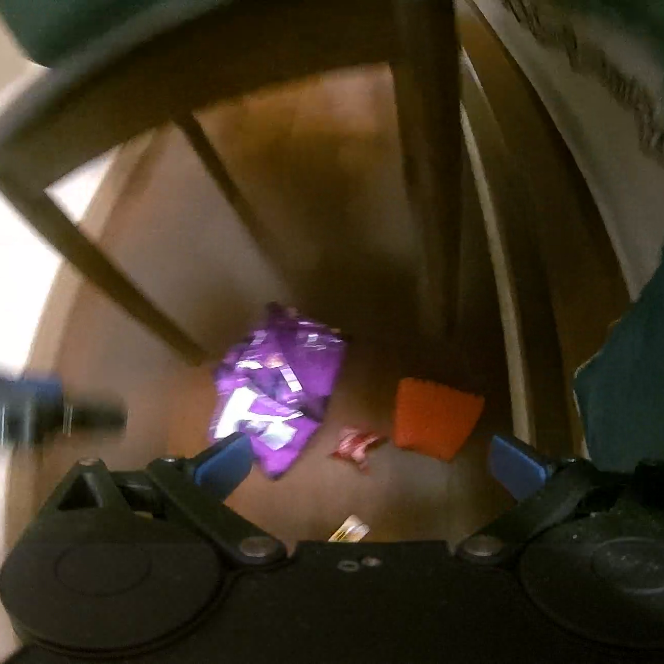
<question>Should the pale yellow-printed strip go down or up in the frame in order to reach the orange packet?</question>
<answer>up</answer>
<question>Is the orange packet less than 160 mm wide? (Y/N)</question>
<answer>Y</answer>
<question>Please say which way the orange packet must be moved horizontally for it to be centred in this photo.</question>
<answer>left</answer>
